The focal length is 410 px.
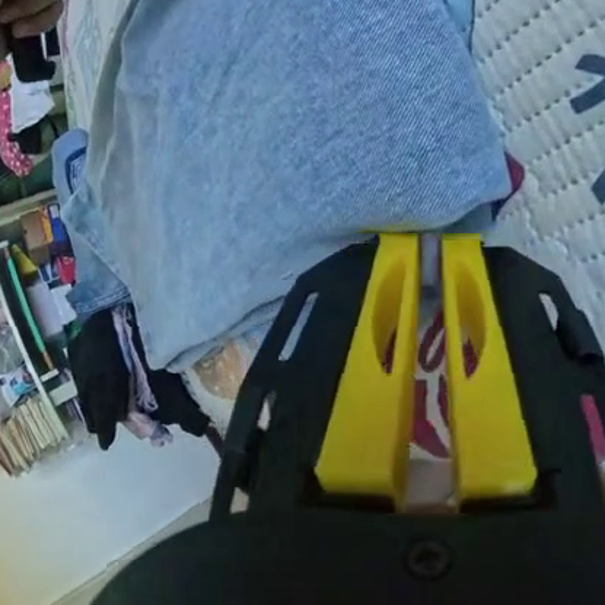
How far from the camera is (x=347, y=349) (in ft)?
0.281

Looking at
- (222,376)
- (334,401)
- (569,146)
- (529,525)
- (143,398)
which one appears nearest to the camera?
(529,525)

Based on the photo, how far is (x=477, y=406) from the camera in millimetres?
69

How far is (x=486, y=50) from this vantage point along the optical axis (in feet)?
0.362

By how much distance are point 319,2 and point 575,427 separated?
0.158m

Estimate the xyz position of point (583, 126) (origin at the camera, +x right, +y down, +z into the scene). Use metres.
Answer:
(0.082, -0.053, 0.096)

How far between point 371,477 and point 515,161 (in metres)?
0.112

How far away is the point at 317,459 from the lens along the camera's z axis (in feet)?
0.227

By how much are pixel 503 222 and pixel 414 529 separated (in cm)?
11.6

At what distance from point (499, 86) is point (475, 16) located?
26mm

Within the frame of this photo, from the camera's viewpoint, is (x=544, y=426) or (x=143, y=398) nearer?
(x=544, y=426)

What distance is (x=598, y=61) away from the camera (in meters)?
0.083

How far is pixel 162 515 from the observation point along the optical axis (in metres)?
2.706

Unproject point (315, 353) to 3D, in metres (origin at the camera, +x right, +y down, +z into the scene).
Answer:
(0.002, 0.010, 0.086)

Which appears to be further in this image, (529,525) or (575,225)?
(575,225)

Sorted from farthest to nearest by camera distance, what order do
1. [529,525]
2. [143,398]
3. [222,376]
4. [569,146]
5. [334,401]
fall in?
1. [143,398]
2. [222,376]
3. [569,146]
4. [334,401]
5. [529,525]

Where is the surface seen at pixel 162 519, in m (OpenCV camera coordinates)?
(-1.044, 1.479, 2.705)

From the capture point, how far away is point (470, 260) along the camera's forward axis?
0.317ft

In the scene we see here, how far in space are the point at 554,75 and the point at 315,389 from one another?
112 mm

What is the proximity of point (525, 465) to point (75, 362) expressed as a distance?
823mm

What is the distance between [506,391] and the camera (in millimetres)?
69

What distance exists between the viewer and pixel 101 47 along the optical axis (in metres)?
0.463

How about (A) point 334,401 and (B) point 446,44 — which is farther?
(B) point 446,44
